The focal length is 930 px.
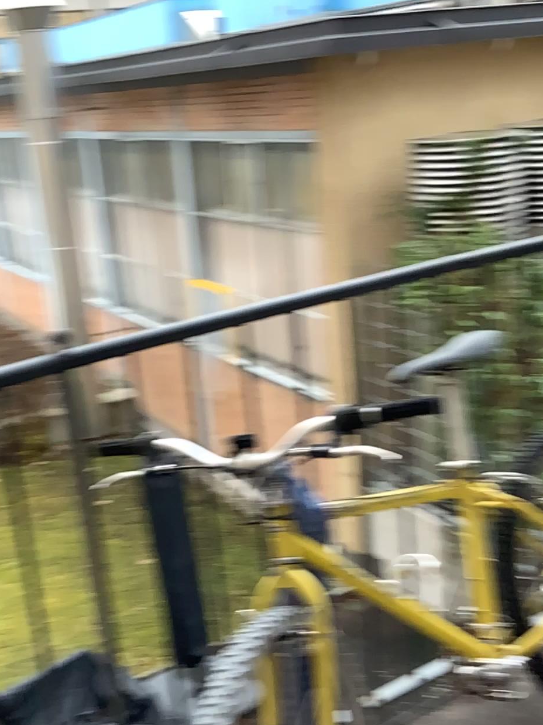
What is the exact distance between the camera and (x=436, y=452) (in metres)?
2.01

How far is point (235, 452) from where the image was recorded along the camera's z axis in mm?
1535

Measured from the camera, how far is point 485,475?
2.04 metres

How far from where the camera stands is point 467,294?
210cm

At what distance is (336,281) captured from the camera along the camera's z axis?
2.09m

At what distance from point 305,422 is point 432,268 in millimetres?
705

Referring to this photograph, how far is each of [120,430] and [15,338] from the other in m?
0.27

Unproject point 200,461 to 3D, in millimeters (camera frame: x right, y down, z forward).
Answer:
(-118, 164, 1539)

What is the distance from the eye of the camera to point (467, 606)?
6.85 ft

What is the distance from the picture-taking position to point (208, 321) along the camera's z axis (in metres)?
1.72

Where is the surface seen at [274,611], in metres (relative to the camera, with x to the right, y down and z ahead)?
(0.01, 0.41, 1.55)

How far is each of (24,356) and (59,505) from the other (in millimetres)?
259

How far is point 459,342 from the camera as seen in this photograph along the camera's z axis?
203 cm

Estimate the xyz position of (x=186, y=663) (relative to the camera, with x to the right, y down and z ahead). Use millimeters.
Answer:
(-139, 495, 1519)

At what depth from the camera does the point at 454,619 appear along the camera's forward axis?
2.14m
